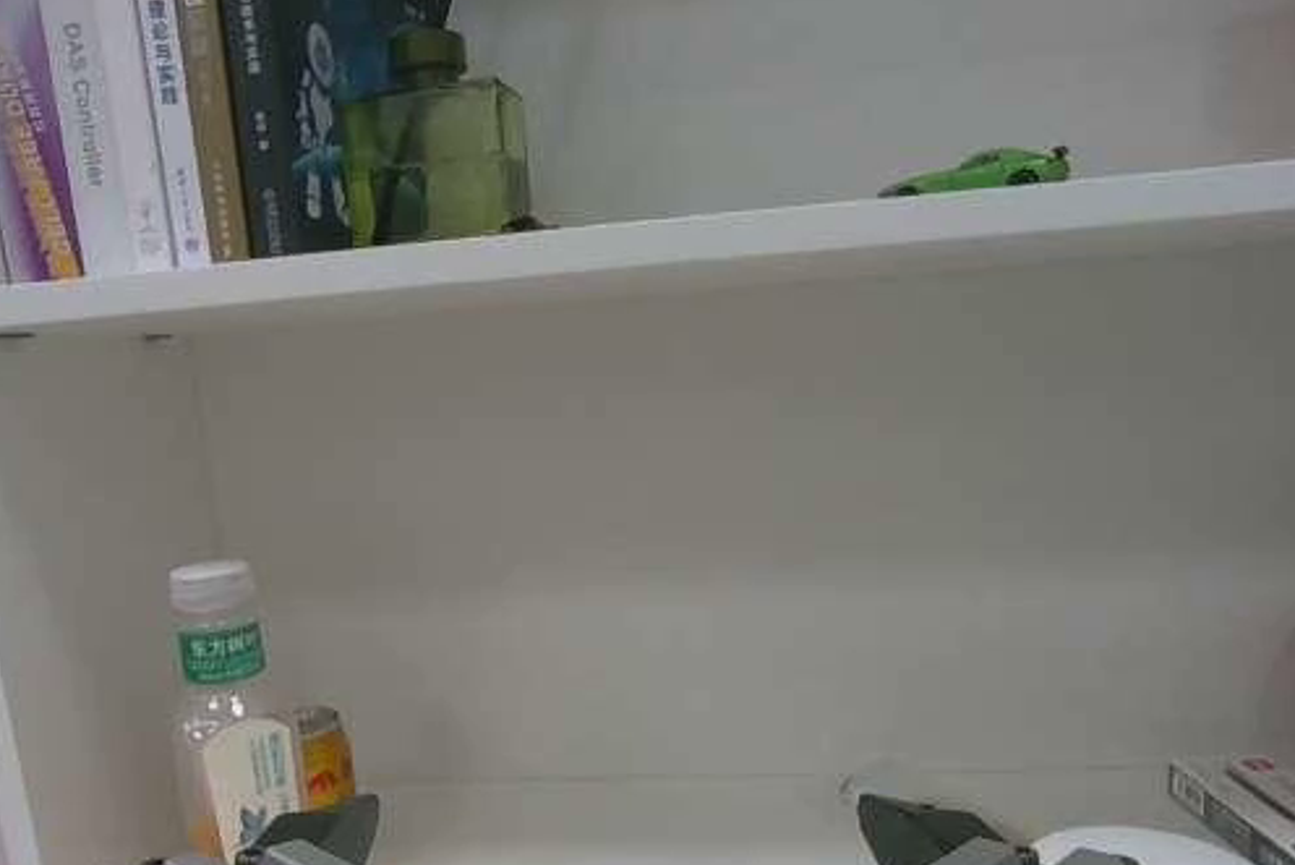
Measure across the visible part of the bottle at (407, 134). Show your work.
Physical span ≈ 9.5 cm
Edges: (343, 141), (522, 122)
Span in the image = √((522 − 343)² + (141 − 122)²) = 180 px
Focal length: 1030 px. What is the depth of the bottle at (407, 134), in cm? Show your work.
Depth = focal length × physical span ÷ span in the image = 1030 × 9.5 ÷ 180 = 54.4 cm
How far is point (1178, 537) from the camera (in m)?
0.634
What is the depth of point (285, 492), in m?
0.715
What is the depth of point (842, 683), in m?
0.685
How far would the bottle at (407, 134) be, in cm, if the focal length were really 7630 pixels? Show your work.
Depth = focal length × physical span ÷ span in the image = 7630 × 9.5 ÷ 180 = 402.7 cm
